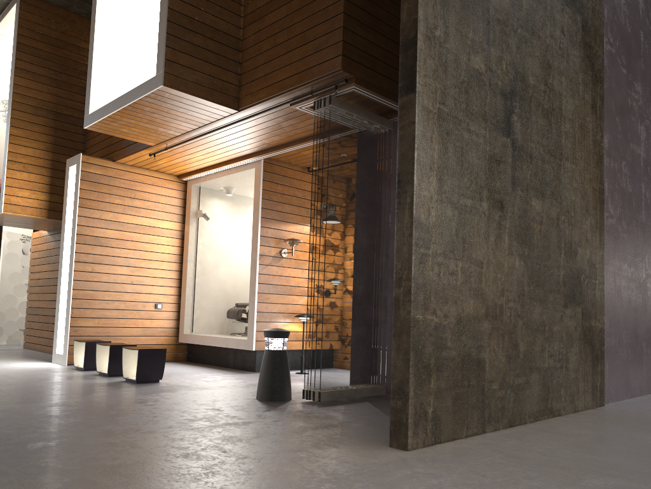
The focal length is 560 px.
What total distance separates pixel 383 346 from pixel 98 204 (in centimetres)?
502

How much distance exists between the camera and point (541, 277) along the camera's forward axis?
493cm

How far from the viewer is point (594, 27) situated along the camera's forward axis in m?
5.98

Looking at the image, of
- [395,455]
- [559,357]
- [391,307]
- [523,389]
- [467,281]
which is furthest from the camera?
[391,307]

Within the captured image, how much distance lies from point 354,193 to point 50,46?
651 cm

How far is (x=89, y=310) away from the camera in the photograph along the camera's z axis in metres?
8.27

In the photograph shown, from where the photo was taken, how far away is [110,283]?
8501 millimetres

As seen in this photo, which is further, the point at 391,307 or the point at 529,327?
the point at 391,307

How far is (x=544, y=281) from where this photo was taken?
4973 millimetres

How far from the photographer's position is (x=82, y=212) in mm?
8245

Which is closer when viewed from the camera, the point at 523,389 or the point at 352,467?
the point at 352,467

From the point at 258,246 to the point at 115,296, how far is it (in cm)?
245

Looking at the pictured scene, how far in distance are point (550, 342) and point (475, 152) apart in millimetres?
1937

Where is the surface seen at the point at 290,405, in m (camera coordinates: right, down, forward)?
(-0.32, 1.22, 5.17)

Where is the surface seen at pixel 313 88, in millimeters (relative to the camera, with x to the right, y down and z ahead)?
(-122, -1817, 5553)

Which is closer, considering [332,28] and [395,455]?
[395,455]

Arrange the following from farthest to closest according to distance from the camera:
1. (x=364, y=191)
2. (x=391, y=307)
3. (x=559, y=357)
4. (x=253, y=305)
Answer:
1. (x=253, y=305)
2. (x=391, y=307)
3. (x=364, y=191)
4. (x=559, y=357)

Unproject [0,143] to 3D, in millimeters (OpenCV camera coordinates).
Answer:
(-5705, -2266, 9899)

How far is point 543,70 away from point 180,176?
6054mm

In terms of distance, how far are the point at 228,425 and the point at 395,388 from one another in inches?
52.5

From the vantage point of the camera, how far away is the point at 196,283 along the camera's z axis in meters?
9.34

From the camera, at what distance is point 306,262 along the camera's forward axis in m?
8.55

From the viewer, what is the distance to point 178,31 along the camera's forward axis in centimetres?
577
